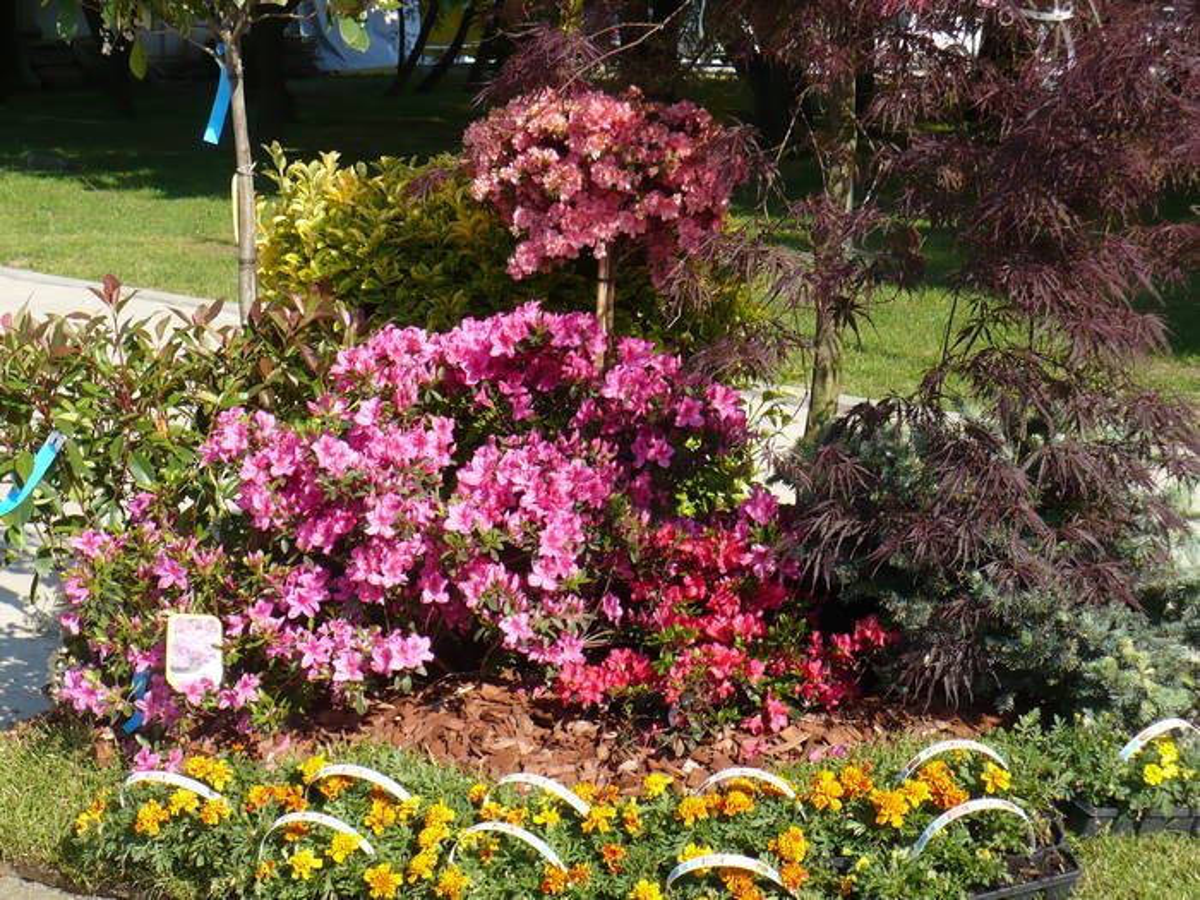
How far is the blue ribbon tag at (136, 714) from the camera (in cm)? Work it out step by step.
Opposite edges: (144, 669), (130, 735)
Actual span ≈ 17.9 cm
Span in pixels = sqrt((144 - 130)^2 + (735 - 669)^2) = 67 px
Focal length ≈ 1430 px
Depth = focal length * actual span / span in pixels = 1430 * 17.9 / 67 = 382.0 cm
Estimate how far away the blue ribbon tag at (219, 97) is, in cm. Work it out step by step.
Opposite edges: (223, 47), (208, 144)
Actual span ≈ 31.0 cm
Span in pixels = sqrt((223 - 208)^2 + (144 - 47)^2) = 98 px
Depth = focal length * actual span / span in pixels = 1430 * 31.0 / 98 = 452.3 cm
